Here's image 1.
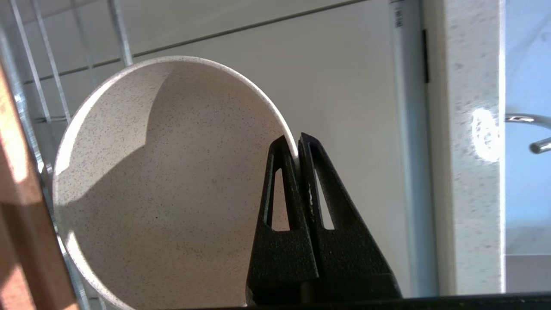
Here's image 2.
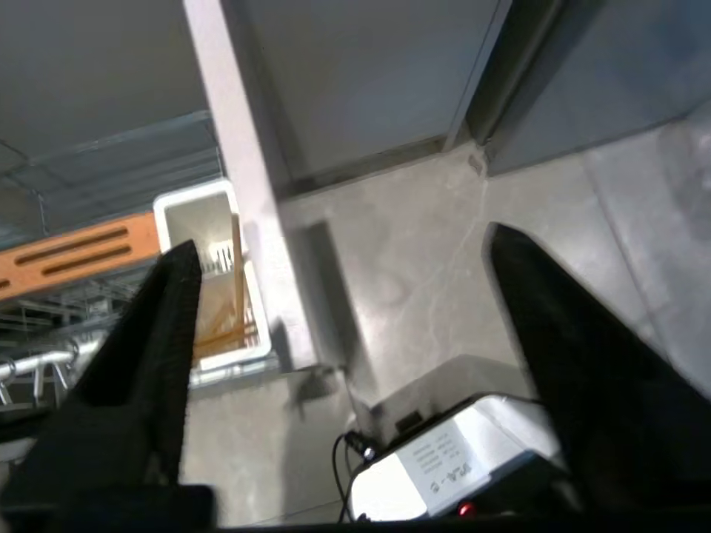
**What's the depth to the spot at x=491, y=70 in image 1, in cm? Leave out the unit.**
20.2

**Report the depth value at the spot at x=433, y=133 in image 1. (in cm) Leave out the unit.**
24.2

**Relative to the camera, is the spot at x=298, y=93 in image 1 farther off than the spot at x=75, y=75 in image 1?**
no

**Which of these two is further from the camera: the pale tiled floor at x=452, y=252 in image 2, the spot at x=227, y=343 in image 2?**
pale tiled floor at x=452, y=252 in image 2

